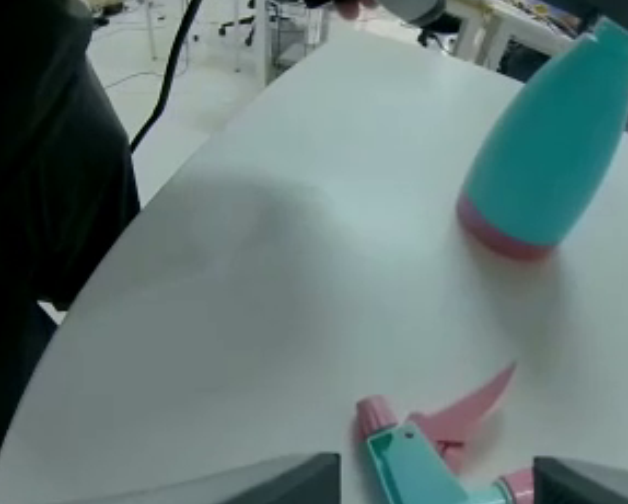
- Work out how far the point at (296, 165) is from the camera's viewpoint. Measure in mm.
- I'd say 238 mm.
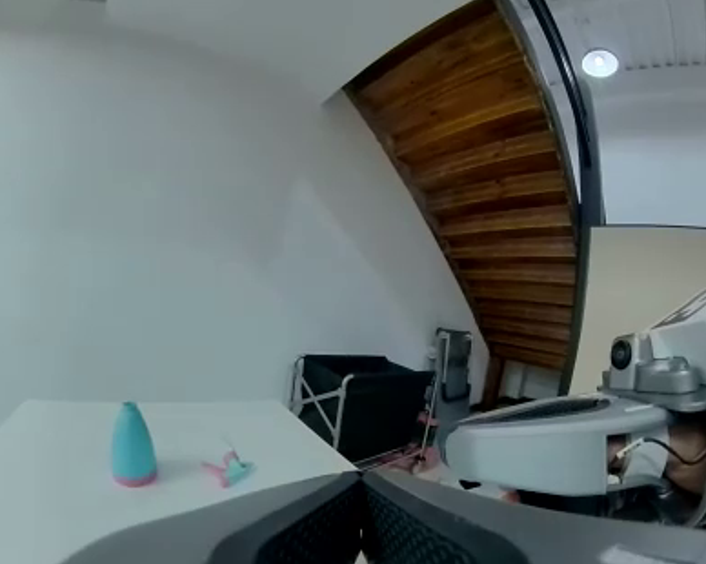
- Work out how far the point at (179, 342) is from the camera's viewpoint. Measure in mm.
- I'd say 1281 mm.
